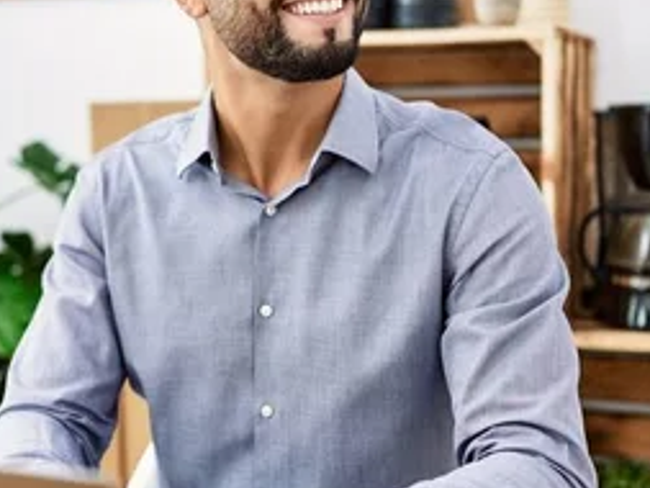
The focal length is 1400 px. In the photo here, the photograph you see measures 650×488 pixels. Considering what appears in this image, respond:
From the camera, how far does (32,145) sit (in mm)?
2758

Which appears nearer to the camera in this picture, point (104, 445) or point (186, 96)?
point (104, 445)

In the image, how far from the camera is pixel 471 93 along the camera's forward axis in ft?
8.73

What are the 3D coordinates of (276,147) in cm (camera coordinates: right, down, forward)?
(-6, -11, 160)

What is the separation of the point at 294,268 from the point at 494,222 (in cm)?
21

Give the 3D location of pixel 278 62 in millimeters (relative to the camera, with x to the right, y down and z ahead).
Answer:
(-51, -197, 1532)

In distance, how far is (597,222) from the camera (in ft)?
8.32

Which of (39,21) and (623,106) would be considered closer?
(623,106)

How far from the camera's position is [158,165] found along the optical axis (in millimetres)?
1611

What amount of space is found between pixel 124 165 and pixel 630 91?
130 cm

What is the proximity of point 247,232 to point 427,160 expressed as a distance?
0.21m

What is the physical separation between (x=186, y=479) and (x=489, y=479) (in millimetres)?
421

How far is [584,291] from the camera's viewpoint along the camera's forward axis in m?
2.47

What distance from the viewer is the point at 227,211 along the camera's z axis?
1540 millimetres

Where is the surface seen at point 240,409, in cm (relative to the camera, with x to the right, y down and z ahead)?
(-9, 18, 149)

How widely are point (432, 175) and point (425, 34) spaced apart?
0.94 meters

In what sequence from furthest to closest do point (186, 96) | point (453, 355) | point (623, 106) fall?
point (186, 96) → point (623, 106) → point (453, 355)

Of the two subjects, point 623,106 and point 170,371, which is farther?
point 623,106

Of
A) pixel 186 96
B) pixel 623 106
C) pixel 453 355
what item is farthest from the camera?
pixel 186 96

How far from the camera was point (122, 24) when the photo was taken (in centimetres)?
295

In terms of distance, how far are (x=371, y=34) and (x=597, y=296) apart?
1.91 ft

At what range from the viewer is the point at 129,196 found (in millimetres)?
1594

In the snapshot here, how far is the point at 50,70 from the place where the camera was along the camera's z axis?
3.02m
